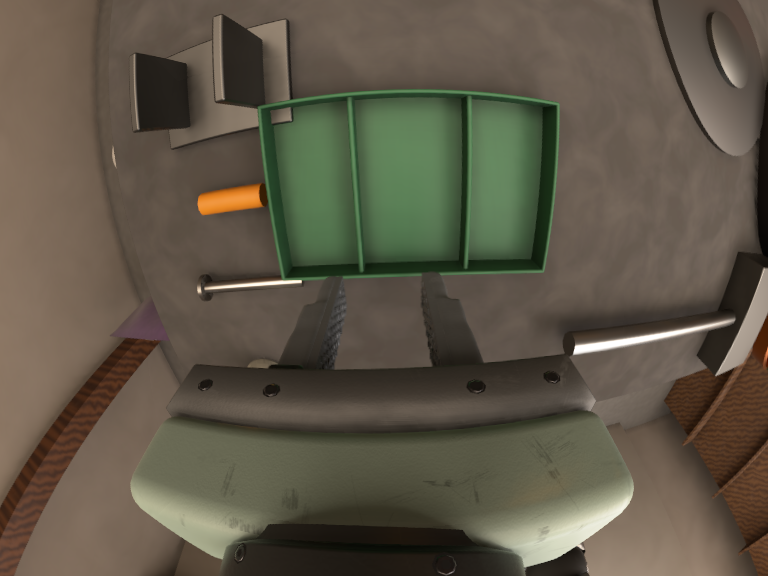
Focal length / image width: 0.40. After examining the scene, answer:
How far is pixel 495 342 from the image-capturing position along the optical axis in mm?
303

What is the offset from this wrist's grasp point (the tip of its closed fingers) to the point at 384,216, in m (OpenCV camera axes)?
(0.001, -0.059, 0.077)

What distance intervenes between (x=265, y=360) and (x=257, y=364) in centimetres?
1.0

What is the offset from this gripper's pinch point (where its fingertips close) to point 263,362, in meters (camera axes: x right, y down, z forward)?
(-0.131, 0.080, 0.145)

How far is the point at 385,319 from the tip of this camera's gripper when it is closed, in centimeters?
13.0

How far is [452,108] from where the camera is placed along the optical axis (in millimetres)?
199

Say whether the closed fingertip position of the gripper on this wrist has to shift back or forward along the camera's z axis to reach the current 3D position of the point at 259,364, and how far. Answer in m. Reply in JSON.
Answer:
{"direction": "forward", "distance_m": 0.142}

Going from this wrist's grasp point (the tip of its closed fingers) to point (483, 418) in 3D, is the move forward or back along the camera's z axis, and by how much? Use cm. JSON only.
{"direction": "back", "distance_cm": 10.4}

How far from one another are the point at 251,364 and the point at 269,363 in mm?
22

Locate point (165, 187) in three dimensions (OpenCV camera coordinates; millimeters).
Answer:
(-208, -95, 228)

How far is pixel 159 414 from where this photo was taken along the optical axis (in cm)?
124.8

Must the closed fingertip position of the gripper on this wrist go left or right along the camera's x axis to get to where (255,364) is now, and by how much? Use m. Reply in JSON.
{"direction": "left", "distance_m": 0.140}

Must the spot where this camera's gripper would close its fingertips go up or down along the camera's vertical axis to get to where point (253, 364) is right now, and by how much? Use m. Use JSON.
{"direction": "down", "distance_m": 0.083}

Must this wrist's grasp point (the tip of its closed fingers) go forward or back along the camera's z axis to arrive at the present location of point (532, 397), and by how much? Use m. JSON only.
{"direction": "back", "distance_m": 0.101}

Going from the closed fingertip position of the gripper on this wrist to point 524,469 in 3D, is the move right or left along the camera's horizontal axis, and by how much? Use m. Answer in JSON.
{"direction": "right", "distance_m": 0.027}

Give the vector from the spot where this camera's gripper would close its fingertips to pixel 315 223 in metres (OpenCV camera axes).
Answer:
(-0.056, -0.054, 0.080)

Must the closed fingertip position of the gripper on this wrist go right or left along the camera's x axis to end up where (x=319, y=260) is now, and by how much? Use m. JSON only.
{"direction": "left", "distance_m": 0.055}

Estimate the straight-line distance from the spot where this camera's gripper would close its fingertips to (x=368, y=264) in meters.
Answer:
0.096

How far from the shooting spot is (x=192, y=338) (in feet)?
1.017
